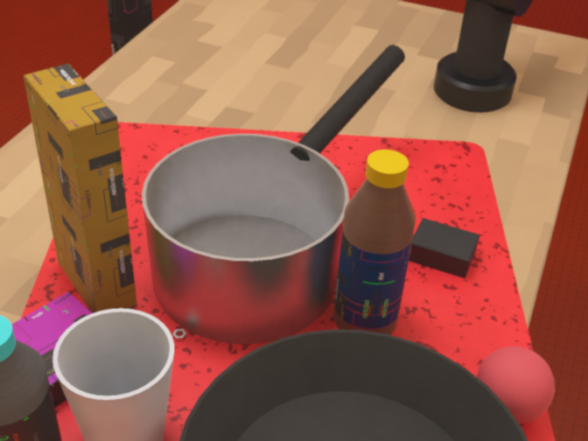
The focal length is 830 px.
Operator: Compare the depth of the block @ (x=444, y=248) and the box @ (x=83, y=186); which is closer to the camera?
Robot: box
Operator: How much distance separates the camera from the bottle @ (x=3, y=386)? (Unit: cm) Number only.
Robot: 50.7
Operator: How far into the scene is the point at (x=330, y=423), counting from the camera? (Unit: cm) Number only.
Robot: 62.2
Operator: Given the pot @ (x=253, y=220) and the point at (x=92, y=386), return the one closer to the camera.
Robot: point at (x=92, y=386)
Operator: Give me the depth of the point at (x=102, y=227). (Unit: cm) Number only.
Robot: 63.8
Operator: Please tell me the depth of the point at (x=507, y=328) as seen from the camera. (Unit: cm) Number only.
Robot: 71.1
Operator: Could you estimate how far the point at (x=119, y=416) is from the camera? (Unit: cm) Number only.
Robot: 53.4
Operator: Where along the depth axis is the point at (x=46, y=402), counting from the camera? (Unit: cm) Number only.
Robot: 53.9
